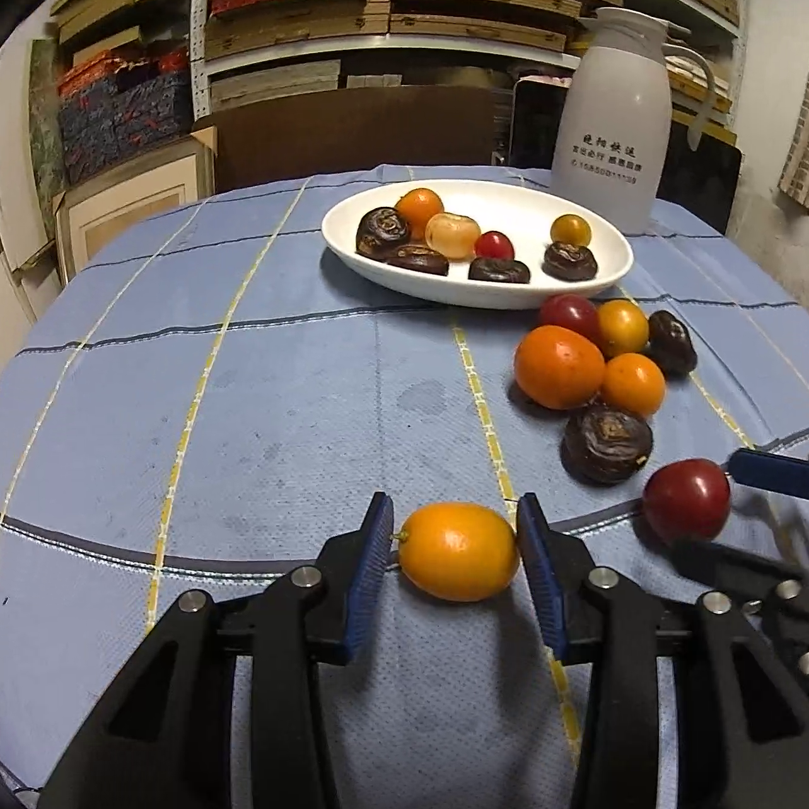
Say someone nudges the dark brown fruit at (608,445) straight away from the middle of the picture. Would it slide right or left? right
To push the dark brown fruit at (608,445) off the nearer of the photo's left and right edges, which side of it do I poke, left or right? left
